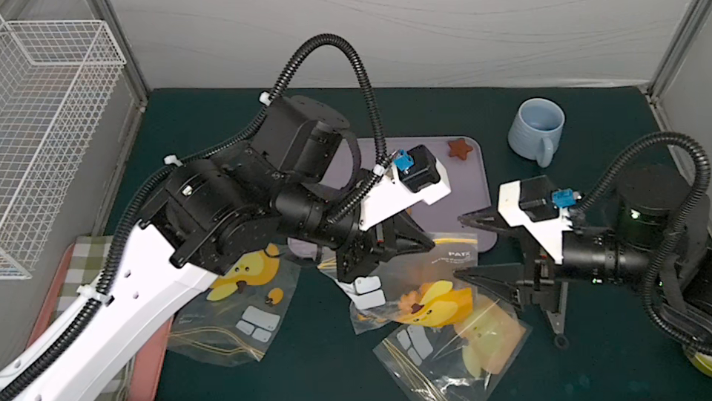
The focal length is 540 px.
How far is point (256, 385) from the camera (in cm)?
82.7
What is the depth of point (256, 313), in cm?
91.4
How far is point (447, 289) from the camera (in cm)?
63.9
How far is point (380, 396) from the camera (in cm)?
81.1
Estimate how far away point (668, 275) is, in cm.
47.3
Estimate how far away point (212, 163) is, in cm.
46.5
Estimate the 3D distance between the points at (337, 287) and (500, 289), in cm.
18.4
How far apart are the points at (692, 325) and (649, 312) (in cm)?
3.5
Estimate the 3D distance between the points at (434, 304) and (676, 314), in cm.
27.4
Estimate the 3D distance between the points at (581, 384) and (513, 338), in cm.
11.9
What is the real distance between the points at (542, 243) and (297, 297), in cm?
52.3
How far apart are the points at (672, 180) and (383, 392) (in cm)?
54.1
